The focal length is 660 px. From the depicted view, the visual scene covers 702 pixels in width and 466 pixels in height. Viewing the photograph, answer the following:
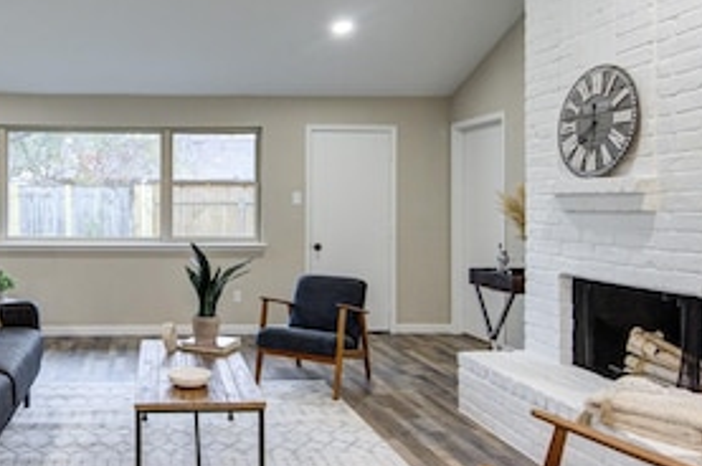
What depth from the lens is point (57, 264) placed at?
5789 mm

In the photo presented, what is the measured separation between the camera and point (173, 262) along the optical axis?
612 centimetres

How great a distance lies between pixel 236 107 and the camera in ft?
20.7

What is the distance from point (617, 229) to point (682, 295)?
0.45m

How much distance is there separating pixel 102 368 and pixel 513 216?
322 cm

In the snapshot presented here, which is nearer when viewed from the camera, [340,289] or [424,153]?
[340,289]

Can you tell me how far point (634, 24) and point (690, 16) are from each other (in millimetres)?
280

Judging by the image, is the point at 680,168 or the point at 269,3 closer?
the point at 680,168

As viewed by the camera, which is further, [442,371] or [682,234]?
[442,371]

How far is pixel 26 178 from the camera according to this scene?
579cm

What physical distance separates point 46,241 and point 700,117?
499 cm

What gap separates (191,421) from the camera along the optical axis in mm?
3767

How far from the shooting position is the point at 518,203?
5306mm

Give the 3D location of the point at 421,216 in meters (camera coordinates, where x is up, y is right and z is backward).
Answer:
(0.18, 0.58, -6.82)

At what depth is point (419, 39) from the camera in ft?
19.1

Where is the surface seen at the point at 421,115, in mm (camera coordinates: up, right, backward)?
(1161, 596, -6809)

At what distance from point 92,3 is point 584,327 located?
388 cm

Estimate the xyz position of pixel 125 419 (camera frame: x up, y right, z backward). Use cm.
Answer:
(-107, -130, -368)

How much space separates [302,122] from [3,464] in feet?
14.2

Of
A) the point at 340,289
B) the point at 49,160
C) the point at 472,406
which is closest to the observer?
the point at 472,406

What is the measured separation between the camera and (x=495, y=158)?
632cm

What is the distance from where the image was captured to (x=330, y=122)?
6.54 m

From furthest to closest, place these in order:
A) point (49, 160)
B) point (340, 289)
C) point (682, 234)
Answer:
point (49, 160) → point (340, 289) → point (682, 234)
